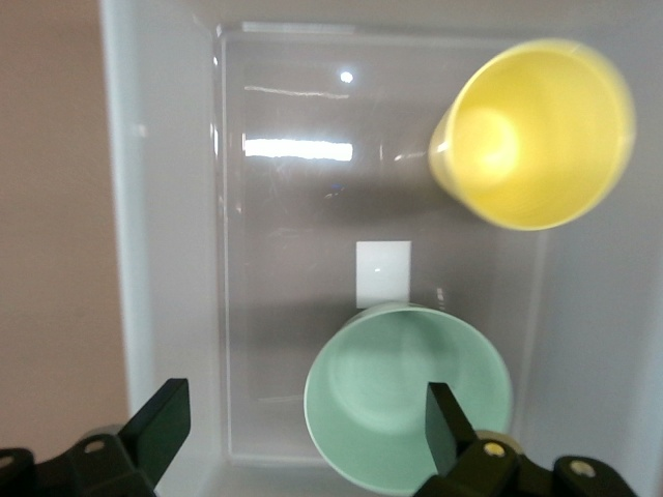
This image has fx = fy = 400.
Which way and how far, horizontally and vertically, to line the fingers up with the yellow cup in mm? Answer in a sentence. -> The alignment correction needed for the yellow cup in the gripper's own frame is 126 mm to the right and 120 mm up.
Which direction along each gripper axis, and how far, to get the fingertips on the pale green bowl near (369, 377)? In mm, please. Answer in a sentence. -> Measured from the fingertips in the gripper's frame, the pale green bowl near (369, 377) lies 34 mm to the right, 35 mm down and 113 mm forward.
